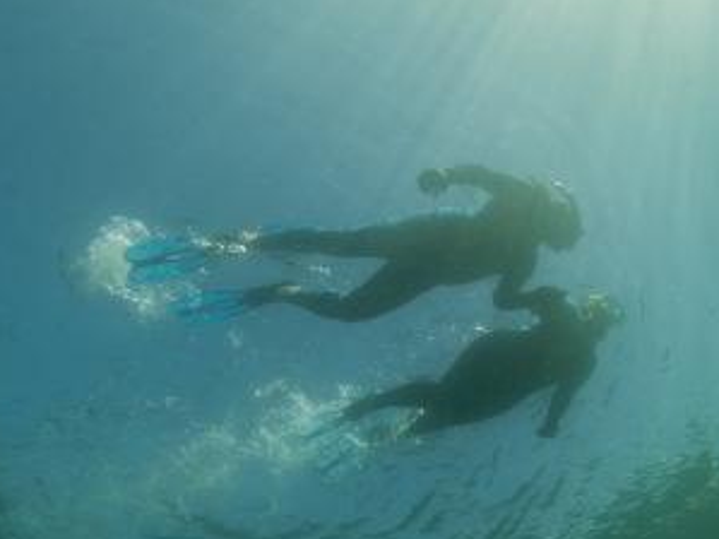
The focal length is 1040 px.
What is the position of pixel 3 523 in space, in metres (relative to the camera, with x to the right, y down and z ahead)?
(-6.24, 4.48, 18.74)

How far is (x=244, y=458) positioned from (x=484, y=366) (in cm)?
920

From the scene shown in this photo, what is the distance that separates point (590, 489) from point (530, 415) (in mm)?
3429

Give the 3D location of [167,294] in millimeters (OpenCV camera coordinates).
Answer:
(-2237, 300, 12382)

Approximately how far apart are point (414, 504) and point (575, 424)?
3.23 m

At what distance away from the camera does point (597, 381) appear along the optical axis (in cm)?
1498

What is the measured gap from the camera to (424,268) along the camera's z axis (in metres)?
7.54

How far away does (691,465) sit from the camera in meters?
18.1

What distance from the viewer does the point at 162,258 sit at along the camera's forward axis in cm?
774

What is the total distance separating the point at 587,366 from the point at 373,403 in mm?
1609

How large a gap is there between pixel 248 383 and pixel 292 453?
2.02 meters

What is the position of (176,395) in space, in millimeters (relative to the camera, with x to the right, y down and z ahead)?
(-2520, 1757, 14633)

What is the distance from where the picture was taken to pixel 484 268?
7460 millimetres

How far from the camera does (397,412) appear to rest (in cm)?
1662

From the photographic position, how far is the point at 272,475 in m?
16.2

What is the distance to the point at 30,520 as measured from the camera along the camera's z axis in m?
18.5

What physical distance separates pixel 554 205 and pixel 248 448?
9.39m

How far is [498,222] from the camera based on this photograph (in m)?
7.30
